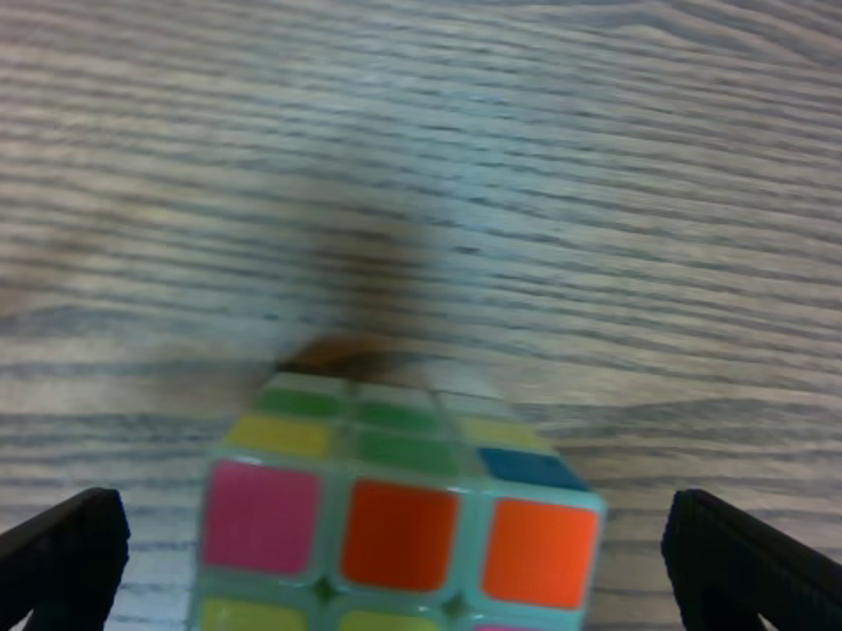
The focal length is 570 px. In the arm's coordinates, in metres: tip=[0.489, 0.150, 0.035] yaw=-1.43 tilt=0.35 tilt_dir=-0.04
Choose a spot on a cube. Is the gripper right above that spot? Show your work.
Cube: pixel (404, 516)
Going straight down, the gripper lands at: (384, 522)
Error right in the image ≈ 0.002 m
Error up in the image ≈ 0.009 m
Image right, in the arm's axes = (cos(yaw), sin(yaw)) = (cos(-1.43), sin(-1.43)) = (0.140, -0.990)
Image up, in the arm's axes = (-sin(yaw), cos(yaw)) = (0.990, 0.140)
Move = error right × image right + error up × image up = 0.002 × (0.140, -0.990) + 0.009 × (0.990, 0.140) = (0.009, -0.001) m
Goal = tip + move = (0.489, 0.150) + (0.009, -0.001) = (0.498, 0.149) m
Length of the move = √(0.009² + (-0.001)²) = 0.009 m
Lined up (within 0.02 m)? 0.009 < 0.02, so yes
